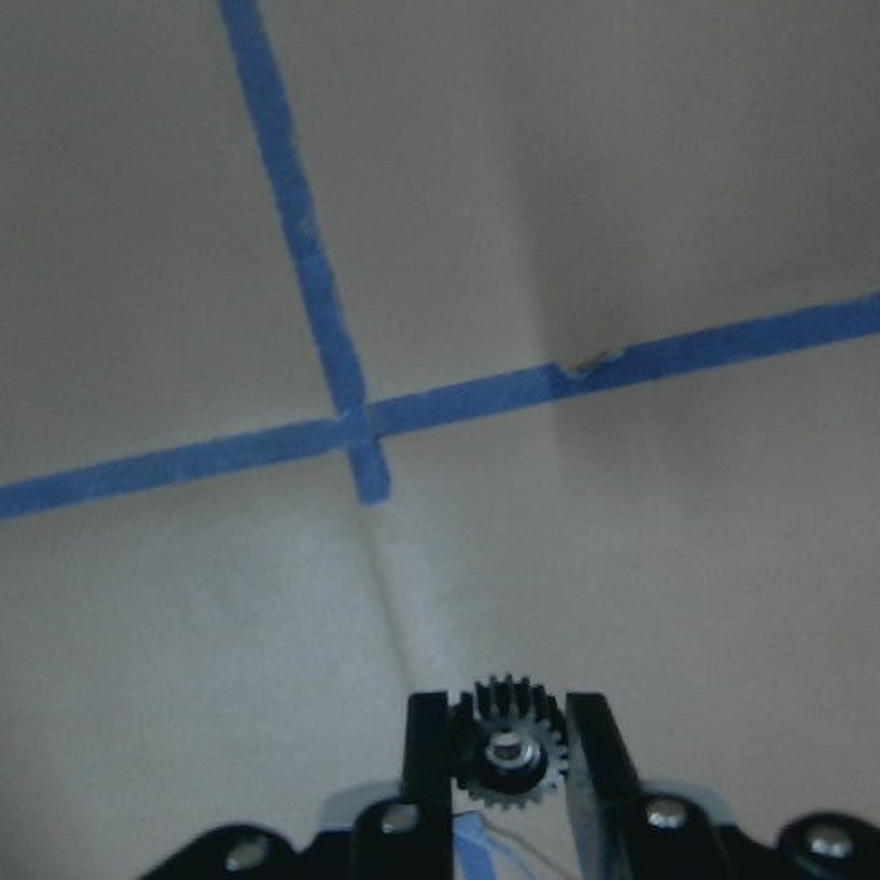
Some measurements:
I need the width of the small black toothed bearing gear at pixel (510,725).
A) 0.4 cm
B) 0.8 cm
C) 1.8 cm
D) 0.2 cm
C
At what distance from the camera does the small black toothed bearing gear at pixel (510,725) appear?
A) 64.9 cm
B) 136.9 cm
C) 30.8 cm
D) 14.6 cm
D
